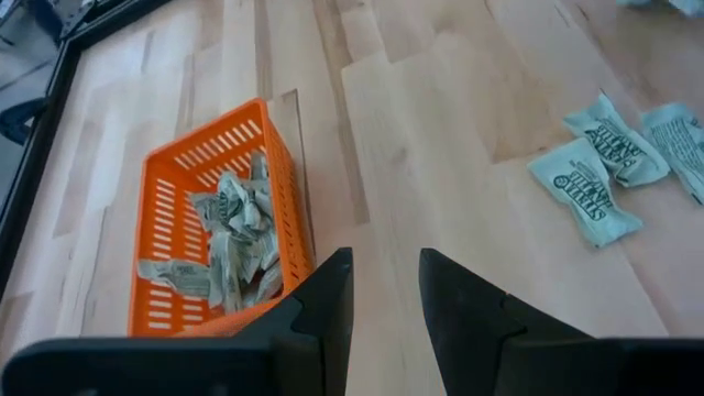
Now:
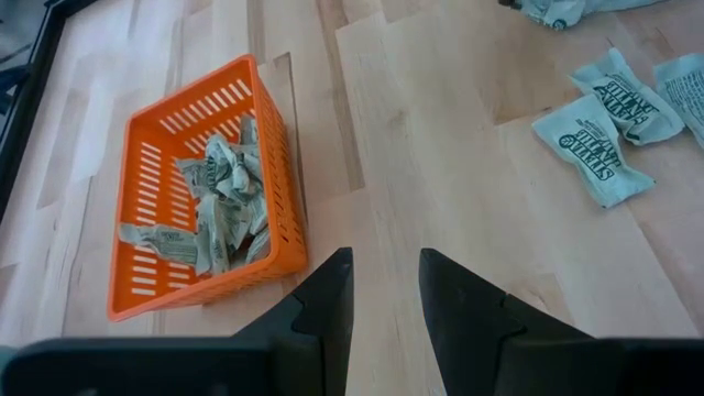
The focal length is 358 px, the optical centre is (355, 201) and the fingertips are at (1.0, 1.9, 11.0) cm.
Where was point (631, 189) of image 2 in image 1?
[622, 230]
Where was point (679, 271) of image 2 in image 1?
[668, 309]
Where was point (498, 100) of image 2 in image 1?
[496, 140]
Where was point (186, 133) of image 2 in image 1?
[199, 169]
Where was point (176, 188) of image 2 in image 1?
[189, 222]
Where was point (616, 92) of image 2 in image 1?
[606, 136]
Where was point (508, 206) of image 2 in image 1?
[507, 243]
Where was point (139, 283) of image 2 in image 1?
[155, 317]
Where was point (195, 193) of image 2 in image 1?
[207, 226]
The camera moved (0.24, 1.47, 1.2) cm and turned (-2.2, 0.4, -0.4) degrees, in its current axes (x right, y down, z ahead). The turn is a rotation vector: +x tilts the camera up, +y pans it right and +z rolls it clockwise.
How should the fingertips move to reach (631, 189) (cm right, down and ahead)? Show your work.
Match in image 1: (622, 230)
Lens distortion: small
Without the rotation = (622, 230) rotated by (2.2, -0.4, 0.4) degrees = (617, 218)
Disparity in y = 218 − 189 = 29 px
Pixels from centre = 218 − 201 = 17 px
Depth = (focal length × move down − pixels from centre × move ahead) ÷ disparity = (358 × 1.47 − 17 × 1.2) ÷ 29 = (526.26 − 20.4) ÷ 29 = 505.86 ÷ 29 = 17.4 cm
Right of the camera ≈ 13.7 cm
Down from the camera ≈ -0.6 cm
Offset = (right, down, depth) − fingertips = (13.7, -0.6, 17.4) − (1.0, 1.9, 11.0) = (12.7, -2.5, 6.4) cm
Would closing now pinch that exact spot? no
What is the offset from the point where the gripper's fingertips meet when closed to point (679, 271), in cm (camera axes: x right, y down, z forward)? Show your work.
Match in image 1: (668, 309)
Lens distortion: small
Without the rotation = (668, 309) rotated by (2.2, -0.4, 0.4) degrees = (660, 296)
Disparity in y = 296 − 271 = 25 px
Pixels from centre = 296 − 201 = 95 px
Depth = (focal length × move down − pixels from centre × move ahead) ÷ disparity = (358 × 1.47 − 95 × 1.2) ÷ 25 = (526.26 − 114) ÷ 25 = 412.26 ÷ 25 = 16.5 cm
Right of the camera ≈ 15.2 cm
Down from the camera ≈ 3.3 cm
Offset = (right, down, depth) − fingertips = (15.2, 3.3, 16.5) − (1.0, 1.9, 11.0) = (14.2, 1.4, 5.5) cm
Would closing now pinch that exact spot? no
